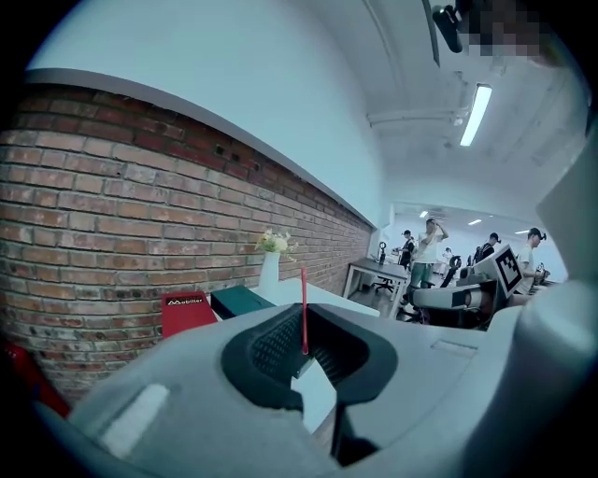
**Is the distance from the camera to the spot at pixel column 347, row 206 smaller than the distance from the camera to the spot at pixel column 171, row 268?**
Nope

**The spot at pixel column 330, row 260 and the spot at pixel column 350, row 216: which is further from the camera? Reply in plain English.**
The spot at pixel column 350, row 216.

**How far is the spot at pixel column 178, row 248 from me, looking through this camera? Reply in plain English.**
Looks like 1.4 feet.

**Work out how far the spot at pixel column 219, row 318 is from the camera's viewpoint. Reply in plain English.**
The spot at pixel column 219, row 318 sits about 1.4 feet away.

